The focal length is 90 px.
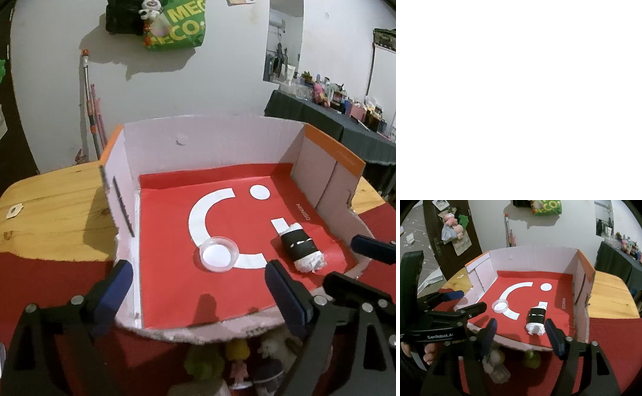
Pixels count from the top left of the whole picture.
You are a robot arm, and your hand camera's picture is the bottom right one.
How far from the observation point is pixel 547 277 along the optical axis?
0.900 feet

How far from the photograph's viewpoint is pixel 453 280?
455mm

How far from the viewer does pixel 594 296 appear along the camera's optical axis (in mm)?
208

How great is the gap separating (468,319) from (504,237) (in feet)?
4.487

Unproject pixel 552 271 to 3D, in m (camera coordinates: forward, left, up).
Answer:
(0.256, -0.094, 0.073)

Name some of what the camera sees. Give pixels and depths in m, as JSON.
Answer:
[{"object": "red liner", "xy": [560, 320], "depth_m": 0.173}, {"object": "black-wrapped roll", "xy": [537, 316], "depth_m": 0.169}]

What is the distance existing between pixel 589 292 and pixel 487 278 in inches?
11.41

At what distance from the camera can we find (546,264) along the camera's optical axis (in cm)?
25.1

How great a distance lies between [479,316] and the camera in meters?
0.216

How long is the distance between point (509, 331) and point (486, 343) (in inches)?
4.20

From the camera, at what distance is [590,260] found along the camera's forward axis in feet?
3.078

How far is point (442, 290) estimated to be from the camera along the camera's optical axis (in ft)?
1.318

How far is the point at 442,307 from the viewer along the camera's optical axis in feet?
0.922

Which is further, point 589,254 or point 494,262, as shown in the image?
point 589,254

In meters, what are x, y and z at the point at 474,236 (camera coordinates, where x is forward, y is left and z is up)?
(1.163, 0.753, 0.988)

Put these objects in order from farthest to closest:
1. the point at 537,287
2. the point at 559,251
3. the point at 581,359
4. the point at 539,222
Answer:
the point at 539,222 > the point at 537,287 > the point at 559,251 > the point at 581,359

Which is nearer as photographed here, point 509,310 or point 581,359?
point 581,359

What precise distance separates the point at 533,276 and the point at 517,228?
3.583 feet
